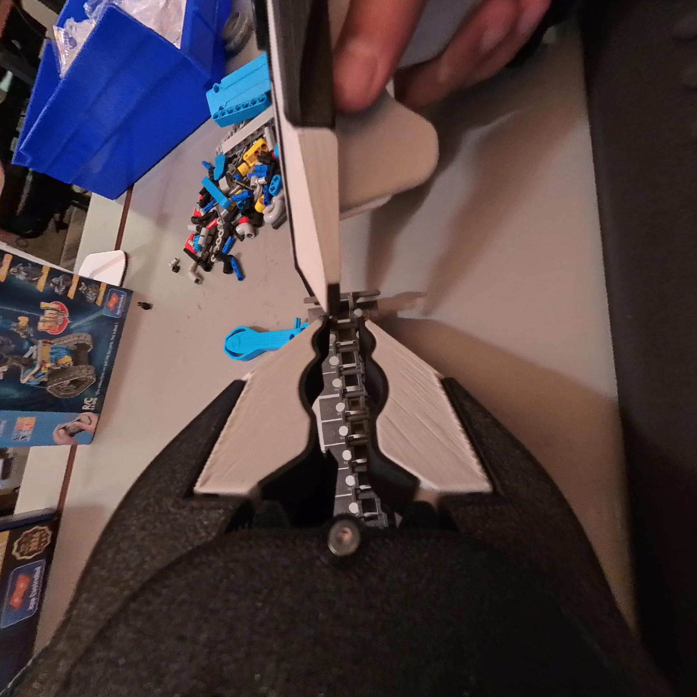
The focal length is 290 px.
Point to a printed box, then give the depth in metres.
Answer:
(49,358), 0.304 metres

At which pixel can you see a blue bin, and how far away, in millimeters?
(109, 109), 309 millimeters

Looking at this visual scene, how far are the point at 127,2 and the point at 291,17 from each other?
0.460 metres

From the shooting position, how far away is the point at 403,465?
0.223ft

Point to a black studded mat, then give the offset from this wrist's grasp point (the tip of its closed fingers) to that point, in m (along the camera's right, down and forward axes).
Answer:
[648,264], offset (0.103, -0.014, -0.052)

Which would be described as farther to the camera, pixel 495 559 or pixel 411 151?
pixel 411 151

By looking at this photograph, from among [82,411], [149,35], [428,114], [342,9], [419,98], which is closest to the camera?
[342,9]

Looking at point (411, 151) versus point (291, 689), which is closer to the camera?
point (291, 689)

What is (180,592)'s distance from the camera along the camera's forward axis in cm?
4.5

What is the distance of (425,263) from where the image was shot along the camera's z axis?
160 mm

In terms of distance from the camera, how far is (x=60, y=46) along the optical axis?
396 millimetres

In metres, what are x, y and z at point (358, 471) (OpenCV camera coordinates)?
(0.005, 0.057, 0.136)

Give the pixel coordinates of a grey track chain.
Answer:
[351,396]

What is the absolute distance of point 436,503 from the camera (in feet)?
0.205

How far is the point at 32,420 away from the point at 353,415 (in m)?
0.362

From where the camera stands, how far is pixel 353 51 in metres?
0.089

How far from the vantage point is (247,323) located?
0.230 m

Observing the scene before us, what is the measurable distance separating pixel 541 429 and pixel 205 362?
24.0 centimetres

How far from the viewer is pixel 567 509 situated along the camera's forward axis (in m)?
0.060

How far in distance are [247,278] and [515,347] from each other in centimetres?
20.1

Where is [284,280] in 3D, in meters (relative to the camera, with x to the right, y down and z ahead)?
(-0.048, -0.050, 0.217)
